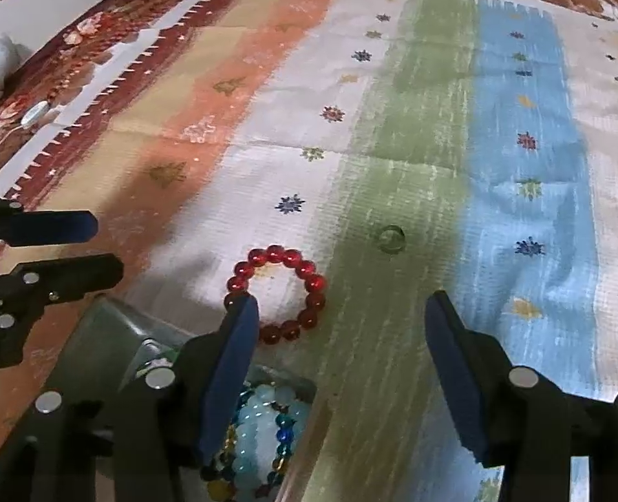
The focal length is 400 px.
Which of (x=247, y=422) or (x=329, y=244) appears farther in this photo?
(x=329, y=244)

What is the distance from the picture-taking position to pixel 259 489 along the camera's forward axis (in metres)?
0.20

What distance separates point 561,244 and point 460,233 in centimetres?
8.0

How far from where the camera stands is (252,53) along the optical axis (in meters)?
0.45

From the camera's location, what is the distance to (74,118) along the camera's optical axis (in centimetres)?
44.5

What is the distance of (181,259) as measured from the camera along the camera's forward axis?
0.978ft

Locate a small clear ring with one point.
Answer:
[391, 238]

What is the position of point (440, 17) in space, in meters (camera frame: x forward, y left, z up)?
(0.456, -0.178, 0.320)

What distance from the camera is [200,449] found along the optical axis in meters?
0.07

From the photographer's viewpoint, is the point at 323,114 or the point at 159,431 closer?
the point at 159,431

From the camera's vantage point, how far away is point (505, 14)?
1.476ft

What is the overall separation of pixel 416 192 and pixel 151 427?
0.903 ft

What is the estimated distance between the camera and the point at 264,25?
0.50m

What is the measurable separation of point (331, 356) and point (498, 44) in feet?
1.41

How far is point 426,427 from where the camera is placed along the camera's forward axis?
0.21m

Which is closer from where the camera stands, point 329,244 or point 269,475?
point 269,475

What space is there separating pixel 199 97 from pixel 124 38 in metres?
0.30

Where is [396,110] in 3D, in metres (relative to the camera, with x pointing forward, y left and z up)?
(0.362, -0.084, 0.135)
